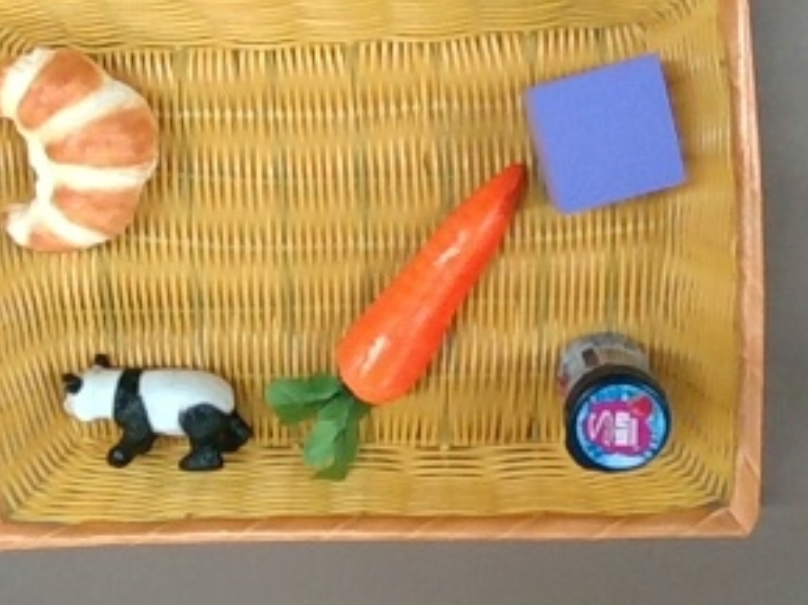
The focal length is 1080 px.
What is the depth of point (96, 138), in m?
0.515
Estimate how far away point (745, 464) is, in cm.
51.7
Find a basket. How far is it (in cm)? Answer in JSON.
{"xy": [335, 93], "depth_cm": 55.6}
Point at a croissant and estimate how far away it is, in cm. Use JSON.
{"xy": [87, 126], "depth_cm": 51.4}
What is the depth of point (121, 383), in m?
0.560
